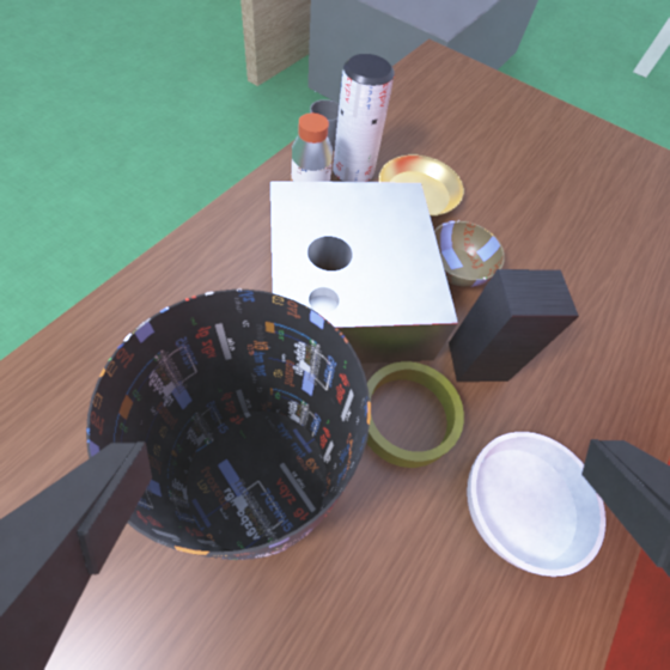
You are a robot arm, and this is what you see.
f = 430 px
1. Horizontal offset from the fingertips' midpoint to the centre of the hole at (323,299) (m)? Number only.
0.18
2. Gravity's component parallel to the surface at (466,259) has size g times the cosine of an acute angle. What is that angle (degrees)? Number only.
88
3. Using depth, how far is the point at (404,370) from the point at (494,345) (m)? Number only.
0.08
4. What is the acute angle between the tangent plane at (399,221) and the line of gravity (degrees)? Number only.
90
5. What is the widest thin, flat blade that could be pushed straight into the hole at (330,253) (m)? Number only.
0.04
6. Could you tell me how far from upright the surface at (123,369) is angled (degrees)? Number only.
0
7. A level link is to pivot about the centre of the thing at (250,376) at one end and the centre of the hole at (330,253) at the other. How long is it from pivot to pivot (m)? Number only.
0.19
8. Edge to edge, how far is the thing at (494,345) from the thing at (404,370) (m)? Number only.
0.02
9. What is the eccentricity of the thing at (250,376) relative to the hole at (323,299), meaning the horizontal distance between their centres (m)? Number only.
0.14
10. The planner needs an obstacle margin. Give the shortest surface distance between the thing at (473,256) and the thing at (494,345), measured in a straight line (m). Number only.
0.06
